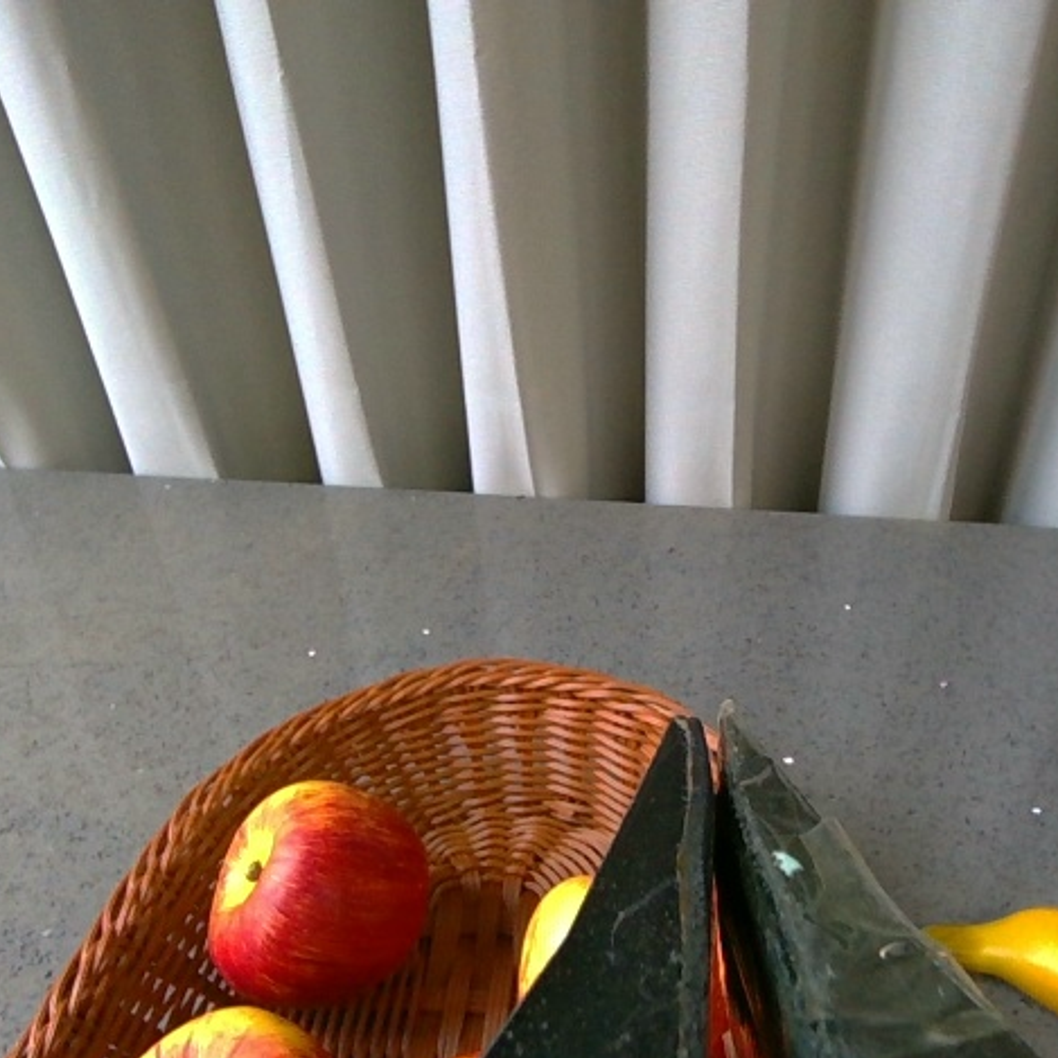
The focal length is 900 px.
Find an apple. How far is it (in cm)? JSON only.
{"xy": [319, 903], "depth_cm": 28.9}
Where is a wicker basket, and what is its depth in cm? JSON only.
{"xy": [515, 761], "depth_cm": 40.2}
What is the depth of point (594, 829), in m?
0.396
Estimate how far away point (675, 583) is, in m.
0.581
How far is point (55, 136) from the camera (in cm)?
53.9
